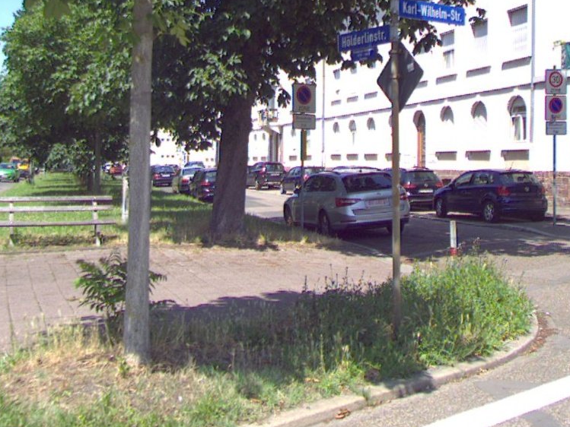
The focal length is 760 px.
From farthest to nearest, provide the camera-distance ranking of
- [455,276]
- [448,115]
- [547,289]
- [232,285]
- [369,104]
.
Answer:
1. [369,104]
2. [448,115]
3. [547,289]
4. [232,285]
5. [455,276]

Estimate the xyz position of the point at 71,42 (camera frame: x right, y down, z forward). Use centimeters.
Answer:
(-608, -468, 2086)

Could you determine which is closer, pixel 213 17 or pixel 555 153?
pixel 213 17

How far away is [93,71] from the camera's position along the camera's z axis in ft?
43.4

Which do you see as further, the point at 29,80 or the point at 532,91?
the point at 532,91

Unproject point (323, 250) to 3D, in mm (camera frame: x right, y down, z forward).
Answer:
(636, 596, 12927)

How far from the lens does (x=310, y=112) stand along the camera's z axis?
51.5 feet

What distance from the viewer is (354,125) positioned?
4117 cm

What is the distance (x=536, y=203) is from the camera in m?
20.6

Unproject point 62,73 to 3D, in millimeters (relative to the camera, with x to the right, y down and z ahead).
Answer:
(-6265, -3789, 20632)

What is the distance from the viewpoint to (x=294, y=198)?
1893cm

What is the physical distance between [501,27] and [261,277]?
20242mm

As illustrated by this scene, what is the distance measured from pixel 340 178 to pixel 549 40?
1186 centimetres

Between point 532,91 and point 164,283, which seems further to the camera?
point 532,91

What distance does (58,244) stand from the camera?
1241cm

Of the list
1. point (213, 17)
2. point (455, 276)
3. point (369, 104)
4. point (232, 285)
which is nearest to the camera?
point (455, 276)

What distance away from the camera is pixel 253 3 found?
12.1 meters

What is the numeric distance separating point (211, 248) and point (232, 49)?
3.28 meters

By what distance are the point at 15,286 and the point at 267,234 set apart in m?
5.61

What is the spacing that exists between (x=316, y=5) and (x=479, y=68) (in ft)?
52.7

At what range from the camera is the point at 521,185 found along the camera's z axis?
2047 cm

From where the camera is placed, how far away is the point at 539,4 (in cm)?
2496

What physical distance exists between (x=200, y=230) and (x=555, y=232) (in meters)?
8.65
